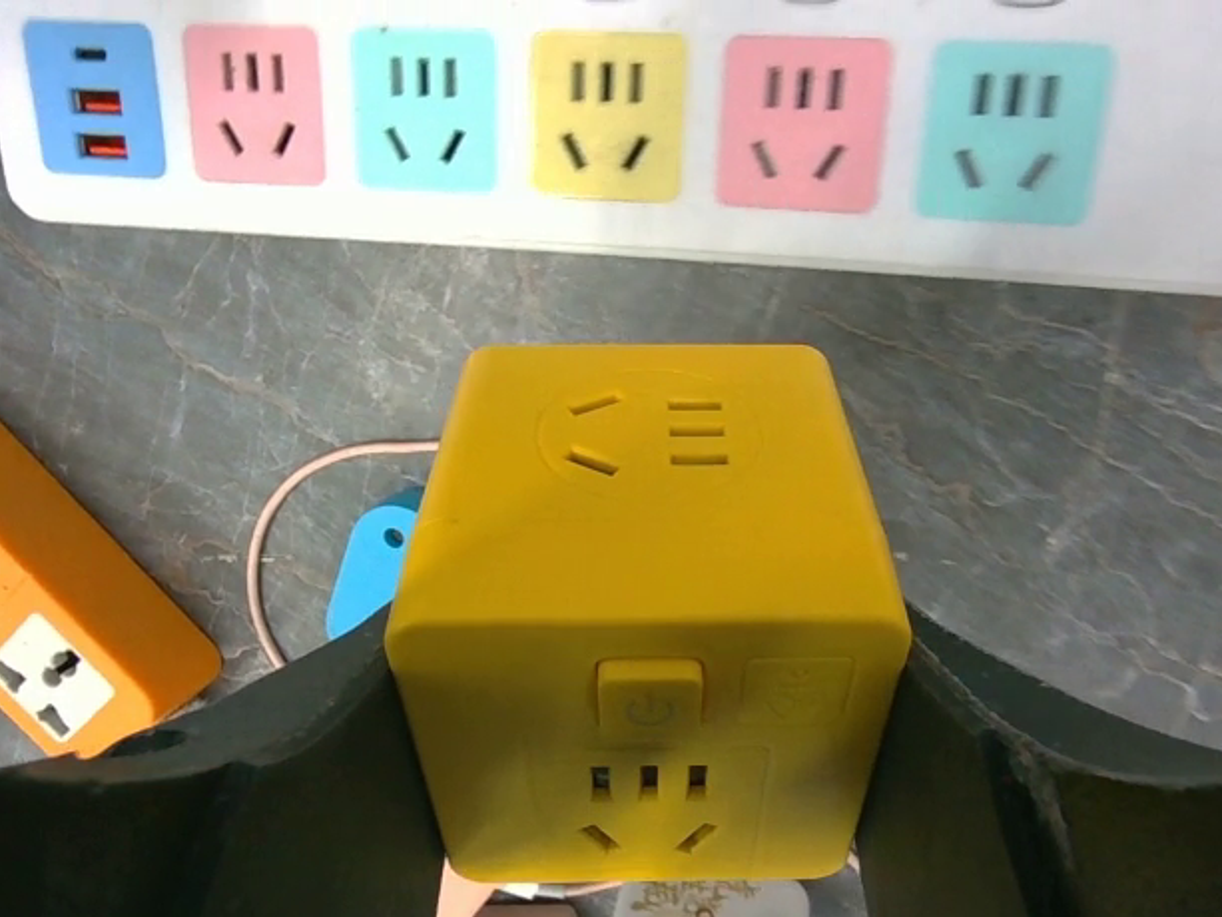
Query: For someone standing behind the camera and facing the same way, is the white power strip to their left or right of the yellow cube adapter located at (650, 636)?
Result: right
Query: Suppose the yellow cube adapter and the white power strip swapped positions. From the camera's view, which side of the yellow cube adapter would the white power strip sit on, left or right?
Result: left
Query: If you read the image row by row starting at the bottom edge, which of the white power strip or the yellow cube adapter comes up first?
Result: the yellow cube adapter
